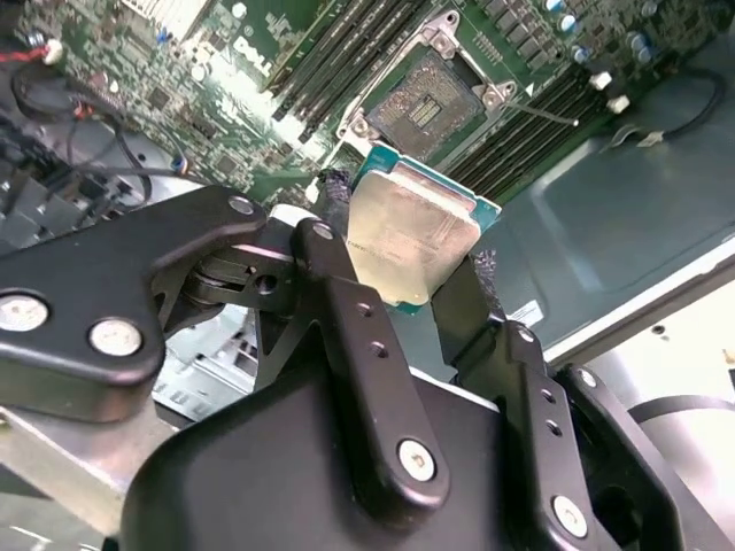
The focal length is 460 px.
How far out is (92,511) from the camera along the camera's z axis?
5.9 centimetres

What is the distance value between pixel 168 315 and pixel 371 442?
5.2cm

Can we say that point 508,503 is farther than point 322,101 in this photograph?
No

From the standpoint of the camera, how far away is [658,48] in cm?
26.9

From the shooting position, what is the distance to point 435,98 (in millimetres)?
286

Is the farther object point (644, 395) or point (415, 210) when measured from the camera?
point (644, 395)

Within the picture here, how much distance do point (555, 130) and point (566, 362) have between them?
6.41 inches

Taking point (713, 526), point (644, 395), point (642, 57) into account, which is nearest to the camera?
point (713, 526)

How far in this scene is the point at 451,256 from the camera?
149 mm

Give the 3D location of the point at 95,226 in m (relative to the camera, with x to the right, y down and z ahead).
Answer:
(-0.045, -0.008, 0.076)

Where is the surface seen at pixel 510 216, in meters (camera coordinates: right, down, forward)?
(0.101, -0.040, 0.318)

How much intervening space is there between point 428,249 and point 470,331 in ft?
0.100

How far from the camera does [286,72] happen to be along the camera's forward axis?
27.1cm

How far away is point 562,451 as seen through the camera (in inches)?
3.15

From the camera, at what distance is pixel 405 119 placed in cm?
29.4

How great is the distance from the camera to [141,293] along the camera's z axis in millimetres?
69

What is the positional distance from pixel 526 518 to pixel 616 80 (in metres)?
0.286
